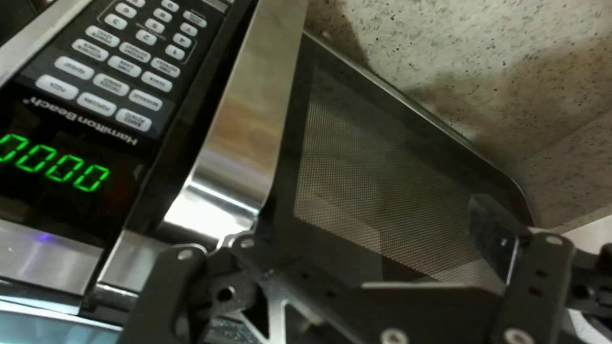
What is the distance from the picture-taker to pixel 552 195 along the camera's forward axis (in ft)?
1.327

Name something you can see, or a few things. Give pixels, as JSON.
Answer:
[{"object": "window", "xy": [373, 181]}, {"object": "silver handle", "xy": [248, 120]}]

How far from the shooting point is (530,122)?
40.3 cm

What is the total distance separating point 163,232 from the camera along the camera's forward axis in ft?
0.547

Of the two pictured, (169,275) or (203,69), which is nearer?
(169,275)

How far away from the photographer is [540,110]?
1.270 ft

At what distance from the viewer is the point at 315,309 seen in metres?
0.080

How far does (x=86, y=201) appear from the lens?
161mm

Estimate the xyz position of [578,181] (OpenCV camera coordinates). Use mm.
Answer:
(298, 10, 388)

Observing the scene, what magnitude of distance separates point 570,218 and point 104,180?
436mm

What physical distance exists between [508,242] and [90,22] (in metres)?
0.253

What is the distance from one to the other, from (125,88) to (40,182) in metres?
0.072

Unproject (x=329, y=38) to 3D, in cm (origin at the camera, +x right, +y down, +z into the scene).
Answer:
(2.1, -13.1, 34.3)

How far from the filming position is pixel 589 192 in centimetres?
37.4

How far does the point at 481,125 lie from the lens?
0.413 meters

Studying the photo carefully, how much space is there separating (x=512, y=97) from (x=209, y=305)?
38.6cm

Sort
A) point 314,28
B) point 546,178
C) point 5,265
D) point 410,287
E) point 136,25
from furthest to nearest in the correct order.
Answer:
point 546,178, point 314,28, point 136,25, point 5,265, point 410,287

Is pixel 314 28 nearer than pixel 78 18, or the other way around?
pixel 78 18
